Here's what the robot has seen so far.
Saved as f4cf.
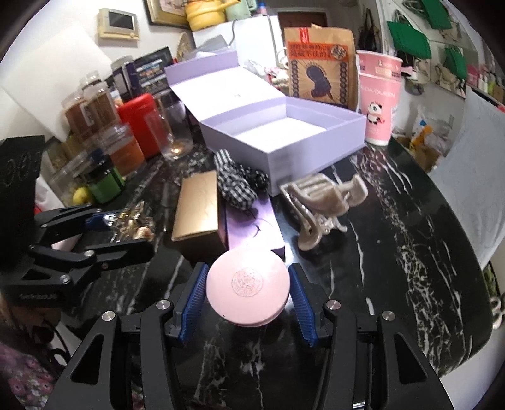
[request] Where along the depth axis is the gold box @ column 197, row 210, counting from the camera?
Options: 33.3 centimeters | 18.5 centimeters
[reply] 18.5 centimeters
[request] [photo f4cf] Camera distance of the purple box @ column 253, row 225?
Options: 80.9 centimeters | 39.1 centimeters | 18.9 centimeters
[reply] 18.9 centimeters
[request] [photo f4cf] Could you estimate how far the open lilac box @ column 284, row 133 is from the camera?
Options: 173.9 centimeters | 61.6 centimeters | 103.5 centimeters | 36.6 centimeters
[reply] 36.6 centimeters
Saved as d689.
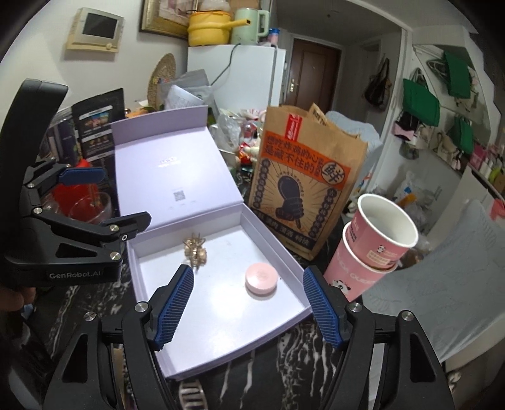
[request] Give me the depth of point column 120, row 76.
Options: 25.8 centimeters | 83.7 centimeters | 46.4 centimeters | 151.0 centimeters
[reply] 46.4 centimeters
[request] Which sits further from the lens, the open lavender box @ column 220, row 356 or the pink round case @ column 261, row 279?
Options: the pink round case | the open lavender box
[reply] the pink round case
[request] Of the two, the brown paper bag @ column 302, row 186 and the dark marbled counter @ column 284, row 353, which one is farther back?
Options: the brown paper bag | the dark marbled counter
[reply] the brown paper bag
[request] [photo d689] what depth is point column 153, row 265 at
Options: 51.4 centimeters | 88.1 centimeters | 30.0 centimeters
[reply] 30.0 centimeters
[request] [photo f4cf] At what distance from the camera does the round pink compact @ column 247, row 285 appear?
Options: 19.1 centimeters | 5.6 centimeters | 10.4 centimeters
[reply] 10.4 centimeters
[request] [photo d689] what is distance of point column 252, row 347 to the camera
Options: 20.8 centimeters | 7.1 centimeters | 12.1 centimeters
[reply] 20.8 centimeters
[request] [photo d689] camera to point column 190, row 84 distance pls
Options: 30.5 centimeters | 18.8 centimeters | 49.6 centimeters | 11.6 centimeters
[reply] 49.6 centimeters
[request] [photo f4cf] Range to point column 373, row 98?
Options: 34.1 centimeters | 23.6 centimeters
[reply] 23.6 centimeters
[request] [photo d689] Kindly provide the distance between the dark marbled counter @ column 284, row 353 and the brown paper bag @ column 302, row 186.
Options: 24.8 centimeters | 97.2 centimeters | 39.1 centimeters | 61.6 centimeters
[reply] 24.8 centimeters
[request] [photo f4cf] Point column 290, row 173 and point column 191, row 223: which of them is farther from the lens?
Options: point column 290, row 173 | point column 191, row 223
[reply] point column 290, row 173
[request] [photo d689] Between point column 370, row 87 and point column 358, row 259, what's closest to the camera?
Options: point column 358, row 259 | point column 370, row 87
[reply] point column 358, row 259
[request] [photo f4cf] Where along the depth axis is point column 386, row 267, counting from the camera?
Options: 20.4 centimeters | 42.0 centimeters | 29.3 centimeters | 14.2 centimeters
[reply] 14.2 centimeters
